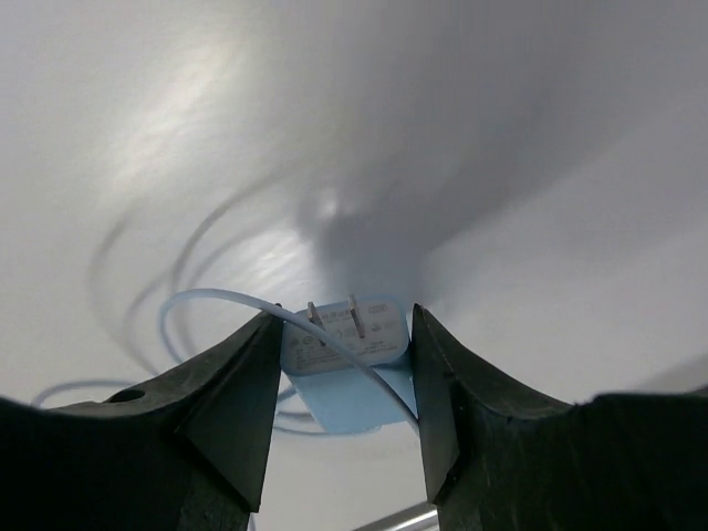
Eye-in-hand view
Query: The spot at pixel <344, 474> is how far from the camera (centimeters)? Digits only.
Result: 26.7
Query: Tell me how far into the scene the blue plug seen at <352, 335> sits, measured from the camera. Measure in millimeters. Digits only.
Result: 137
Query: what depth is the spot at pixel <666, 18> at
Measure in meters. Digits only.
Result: 0.119
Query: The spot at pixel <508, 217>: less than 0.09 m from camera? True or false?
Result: false
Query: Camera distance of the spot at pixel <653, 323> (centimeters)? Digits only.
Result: 18.4
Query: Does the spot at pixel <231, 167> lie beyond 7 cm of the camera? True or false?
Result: true
